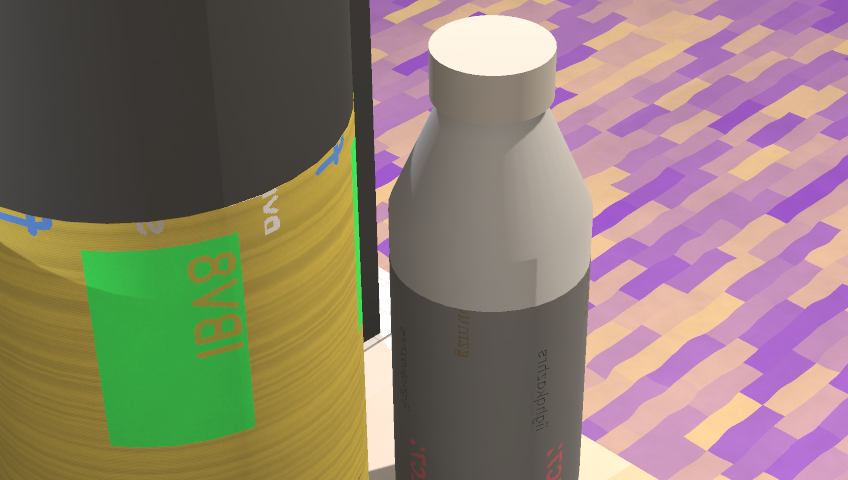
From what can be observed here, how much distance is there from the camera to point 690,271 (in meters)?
1.617

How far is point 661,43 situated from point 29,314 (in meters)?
1.707

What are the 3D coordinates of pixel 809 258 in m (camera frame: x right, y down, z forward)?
(0.369, 0.018, 1.632)

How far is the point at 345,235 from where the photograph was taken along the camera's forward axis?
0.361 meters

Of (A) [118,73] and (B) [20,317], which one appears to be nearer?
(A) [118,73]

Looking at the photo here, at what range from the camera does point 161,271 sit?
0.329 meters

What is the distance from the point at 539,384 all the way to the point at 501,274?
0.038 meters

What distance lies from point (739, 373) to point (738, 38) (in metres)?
0.626

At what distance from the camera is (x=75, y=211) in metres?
0.321

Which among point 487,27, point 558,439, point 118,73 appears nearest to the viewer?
point 118,73

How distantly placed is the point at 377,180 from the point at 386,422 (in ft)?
4.101

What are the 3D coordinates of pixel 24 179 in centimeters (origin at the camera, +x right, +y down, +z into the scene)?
(-7.5, -1.1, 32.0)

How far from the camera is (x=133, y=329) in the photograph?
13.25 inches

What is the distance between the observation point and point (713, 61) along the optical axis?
1.955 m

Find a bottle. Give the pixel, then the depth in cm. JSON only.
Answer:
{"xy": [489, 267], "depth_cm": 40.4}

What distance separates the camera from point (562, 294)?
416 millimetres

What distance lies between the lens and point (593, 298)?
1583 millimetres

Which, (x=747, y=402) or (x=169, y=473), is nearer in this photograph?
(x=169, y=473)
